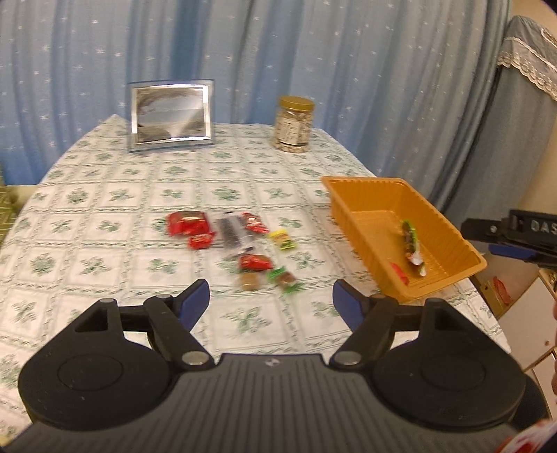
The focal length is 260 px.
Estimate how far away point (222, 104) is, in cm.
79.6
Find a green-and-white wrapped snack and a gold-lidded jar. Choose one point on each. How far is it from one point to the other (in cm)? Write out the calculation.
Green-and-white wrapped snack: pixel (411, 244), depth ≈ 40.0 cm
Gold-lidded jar: pixel (293, 124), depth ≈ 64.2 cm
Offset in the image plane ≈ 34.4 cm
Depth offset = 64.2 - 40.0 = 24.2 cm
Distance = √(offset in the image plane² + depth offset²) = √(34.4² + 24.2²) = 42.1 cm
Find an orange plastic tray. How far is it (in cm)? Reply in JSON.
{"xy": [449, 240], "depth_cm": 38.9}
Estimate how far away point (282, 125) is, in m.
0.66
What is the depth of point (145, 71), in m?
0.69
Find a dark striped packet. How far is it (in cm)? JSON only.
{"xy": [232, 233], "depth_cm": 37.3}
